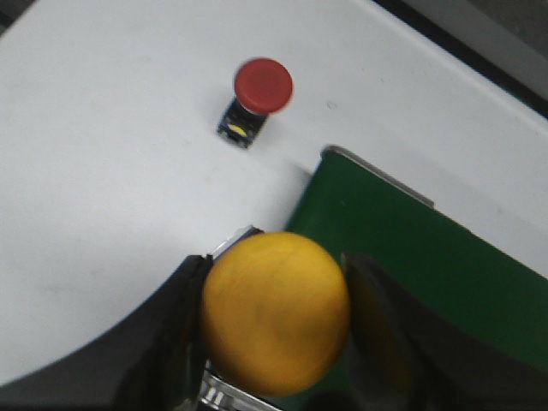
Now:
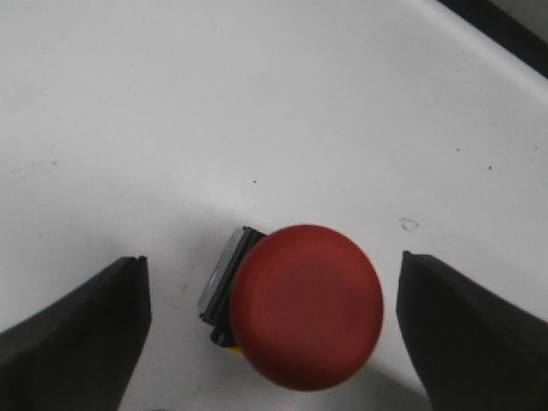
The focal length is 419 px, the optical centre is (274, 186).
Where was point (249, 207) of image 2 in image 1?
hidden
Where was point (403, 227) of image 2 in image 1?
[328, 106]
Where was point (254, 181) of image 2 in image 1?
hidden
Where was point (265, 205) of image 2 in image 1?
hidden
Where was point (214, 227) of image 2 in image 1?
[221, 94]
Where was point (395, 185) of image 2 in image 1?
[322, 81]
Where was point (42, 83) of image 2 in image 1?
[135, 17]
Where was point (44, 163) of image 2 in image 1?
[136, 55]
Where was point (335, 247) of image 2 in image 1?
[270, 62]
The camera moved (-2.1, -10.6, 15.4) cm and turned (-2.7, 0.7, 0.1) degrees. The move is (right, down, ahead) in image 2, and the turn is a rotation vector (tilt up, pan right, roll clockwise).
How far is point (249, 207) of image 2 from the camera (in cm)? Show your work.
Match in image 1: hidden, so can't triangulate
Estimated depth ≈ 18.0 cm
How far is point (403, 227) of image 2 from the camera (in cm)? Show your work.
Match in image 1: (328, 106)
Lens distortion: small
With the camera's turn undone = (328, 106) rotated by (2.7, -0.7, -0.1) degrees = (323, 85)
Disparity in y = 85 - 227 = -142 px
Pixels from centre = 85 - 186 = -101 px
Depth = (focal length × move down - pixels from centre × move ahead) / disparity = (419 × (-10.6) - (-101) × 15.4) / (-142) = (-4441.4 - (-1555.4)) / (-142) = -2886 / (-142) = 20.3 cm
